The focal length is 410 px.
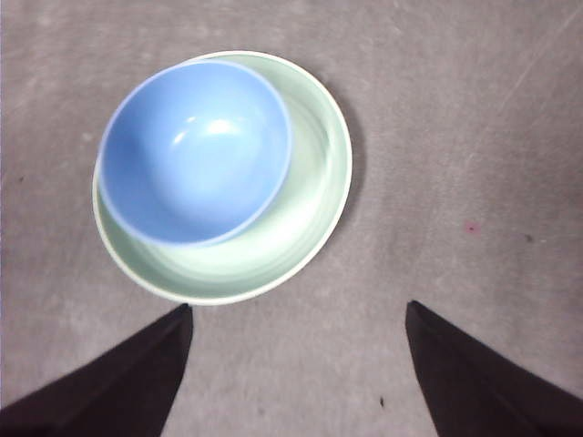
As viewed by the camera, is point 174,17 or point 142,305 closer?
point 142,305

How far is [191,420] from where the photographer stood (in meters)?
0.288

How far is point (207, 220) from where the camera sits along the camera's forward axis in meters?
0.321

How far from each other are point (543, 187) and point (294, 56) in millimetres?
223

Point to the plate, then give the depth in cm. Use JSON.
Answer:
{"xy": [301, 228], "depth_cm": 30.9}

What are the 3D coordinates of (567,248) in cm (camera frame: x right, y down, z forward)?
(18.4, 2.2, 28.2)

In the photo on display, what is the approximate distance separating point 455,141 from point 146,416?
289 mm

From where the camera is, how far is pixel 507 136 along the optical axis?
310mm

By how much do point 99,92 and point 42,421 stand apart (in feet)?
1.221

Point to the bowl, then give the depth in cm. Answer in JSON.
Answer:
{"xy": [196, 150], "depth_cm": 34.6}

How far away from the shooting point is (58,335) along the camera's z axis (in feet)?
1.048

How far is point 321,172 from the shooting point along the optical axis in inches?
12.59

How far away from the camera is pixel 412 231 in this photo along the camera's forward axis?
301 millimetres

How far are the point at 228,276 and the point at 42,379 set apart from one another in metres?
0.162

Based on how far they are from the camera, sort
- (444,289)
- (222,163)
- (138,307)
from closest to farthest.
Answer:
(444,289), (138,307), (222,163)

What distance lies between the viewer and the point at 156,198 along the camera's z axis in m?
0.322

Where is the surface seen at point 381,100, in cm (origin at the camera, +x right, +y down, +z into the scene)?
(6.7, -9.5, 33.4)

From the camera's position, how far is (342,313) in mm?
292

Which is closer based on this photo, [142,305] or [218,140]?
[142,305]
